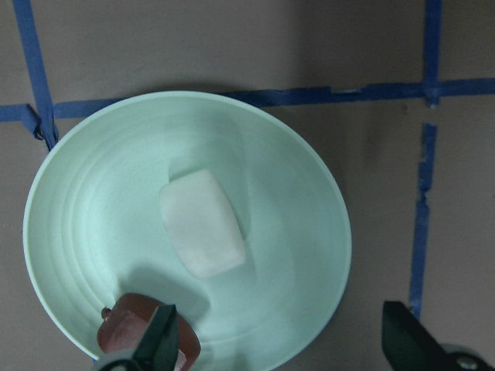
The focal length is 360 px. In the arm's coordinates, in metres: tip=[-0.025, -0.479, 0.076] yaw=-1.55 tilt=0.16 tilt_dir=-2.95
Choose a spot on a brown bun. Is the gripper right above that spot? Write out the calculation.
Brown bun: at (119, 320)
Going straight down, the gripper lands at: (264, 237)
Offset right in the picture ≈ -0.092 m
Offset up in the picture ≈ -0.036 m
Picture right, in the arm's axes = (cos(yaw), sin(yaw)) = (cos(-1.55), sin(-1.55)) = (0.021, -1.000)
Picture up, in the arm's axes = (-sin(yaw), cos(yaw)) = (1.000, 0.021)
Move = offset right · picture right + offset up · picture up = -0.092 · (0.021, -1.000) + (-0.036) · (1.000, 0.021) = (-0.038, 0.091) m
Target = tip + move = (-0.025, -0.479) + (-0.038, 0.091) = (-0.063, -0.388) m
Length of the move = √((-0.038)² + 0.091²) = 0.099 m
Lined up (within 0.02 m)? 0.099 ≥ 0.02, so no
